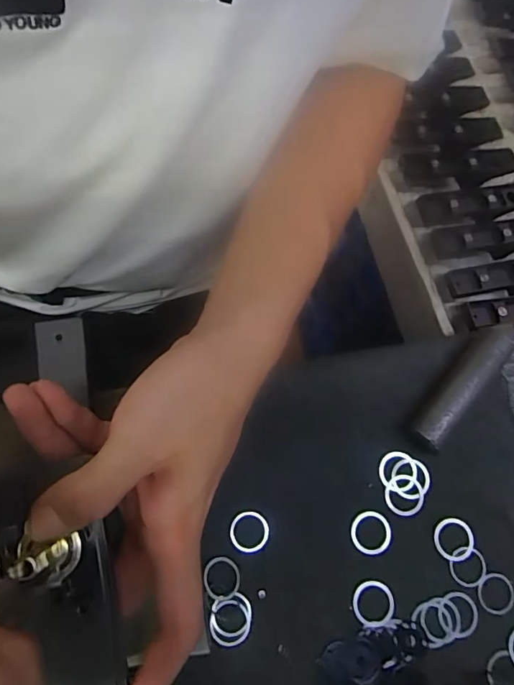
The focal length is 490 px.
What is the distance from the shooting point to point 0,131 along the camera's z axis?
8.74 inches

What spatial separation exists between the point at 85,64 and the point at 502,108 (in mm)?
564

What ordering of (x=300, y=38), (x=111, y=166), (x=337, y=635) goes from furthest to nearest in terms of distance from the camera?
(x=337, y=635), (x=111, y=166), (x=300, y=38)

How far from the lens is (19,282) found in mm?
371

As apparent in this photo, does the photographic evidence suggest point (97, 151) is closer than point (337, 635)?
Yes

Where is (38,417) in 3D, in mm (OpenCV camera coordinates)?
(-103, 36, 230)

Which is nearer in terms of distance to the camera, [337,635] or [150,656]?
[150,656]

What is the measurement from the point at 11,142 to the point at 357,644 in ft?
1.081

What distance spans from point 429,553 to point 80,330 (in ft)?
0.849

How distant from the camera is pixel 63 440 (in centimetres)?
24.2

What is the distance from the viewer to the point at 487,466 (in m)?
0.329

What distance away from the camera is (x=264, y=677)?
11.11 inches

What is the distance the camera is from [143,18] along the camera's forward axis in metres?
0.206

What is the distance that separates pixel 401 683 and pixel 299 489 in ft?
0.400

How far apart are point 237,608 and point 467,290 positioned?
38.6cm

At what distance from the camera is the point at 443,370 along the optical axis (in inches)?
13.34

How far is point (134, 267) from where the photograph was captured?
1.234 feet

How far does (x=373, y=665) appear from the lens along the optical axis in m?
0.287

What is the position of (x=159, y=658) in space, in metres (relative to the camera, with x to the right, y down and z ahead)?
(-0.042, 0.135, 0.209)

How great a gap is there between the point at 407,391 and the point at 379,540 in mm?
100

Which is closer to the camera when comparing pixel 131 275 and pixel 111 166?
pixel 111 166

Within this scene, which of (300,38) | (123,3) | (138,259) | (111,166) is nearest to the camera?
(123,3)

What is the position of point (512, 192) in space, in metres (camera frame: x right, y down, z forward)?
(0.299, -0.175, 0.571)
